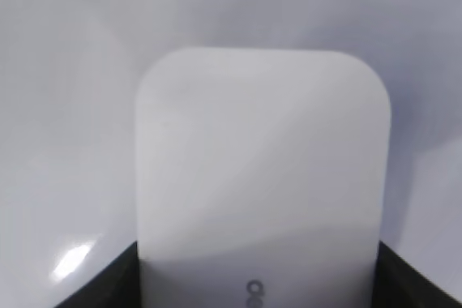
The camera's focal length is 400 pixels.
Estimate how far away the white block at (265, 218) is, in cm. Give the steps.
Physical size ≈ 6.2 cm
Endpoints: (138, 218), (380, 218)
Apparent size = 380 - 138 = 242 px
Depth = focal length * physical size / apparent size = 400 * 6.2 / 242 = 10.2 cm
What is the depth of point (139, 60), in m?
0.163
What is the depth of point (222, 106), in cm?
9.6
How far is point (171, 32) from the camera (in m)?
0.161
